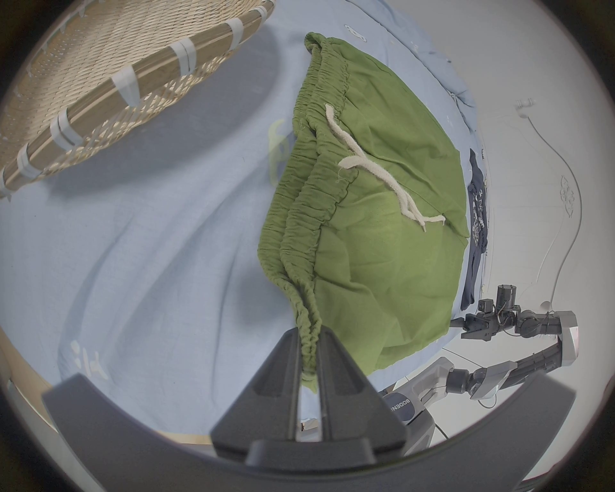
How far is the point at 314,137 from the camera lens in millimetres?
109

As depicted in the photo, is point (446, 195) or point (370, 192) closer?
point (370, 192)

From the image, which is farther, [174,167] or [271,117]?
[271,117]

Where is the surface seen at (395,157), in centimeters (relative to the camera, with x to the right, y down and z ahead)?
(9.8, -10.0, 15.8)

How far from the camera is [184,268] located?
9.8 cm

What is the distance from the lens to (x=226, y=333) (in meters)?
0.11

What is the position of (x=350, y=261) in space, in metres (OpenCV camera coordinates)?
(0.036, 0.013, 0.139)

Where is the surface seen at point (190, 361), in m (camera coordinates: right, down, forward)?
(-0.095, 0.093, 0.098)

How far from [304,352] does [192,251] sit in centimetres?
9.7

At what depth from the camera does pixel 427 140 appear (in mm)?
168

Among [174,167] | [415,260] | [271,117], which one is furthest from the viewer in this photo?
[415,260]

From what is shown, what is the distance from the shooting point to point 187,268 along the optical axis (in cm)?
9.9

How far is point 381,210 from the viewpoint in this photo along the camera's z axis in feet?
0.41

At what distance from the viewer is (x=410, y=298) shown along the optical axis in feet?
0.64

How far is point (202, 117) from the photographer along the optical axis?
93 mm

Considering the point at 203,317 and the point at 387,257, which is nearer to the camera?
the point at 203,317

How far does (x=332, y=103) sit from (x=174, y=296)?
0.20 m

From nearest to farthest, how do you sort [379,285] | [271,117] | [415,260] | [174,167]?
[174,167]
[271,117]
[379,285]
[415,260]

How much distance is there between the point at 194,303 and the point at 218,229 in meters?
0.06

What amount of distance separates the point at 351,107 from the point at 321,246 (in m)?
0.13

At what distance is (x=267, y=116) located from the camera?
0.12 metres

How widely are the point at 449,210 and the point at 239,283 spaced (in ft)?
1.05

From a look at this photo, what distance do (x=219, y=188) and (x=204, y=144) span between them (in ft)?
0.12
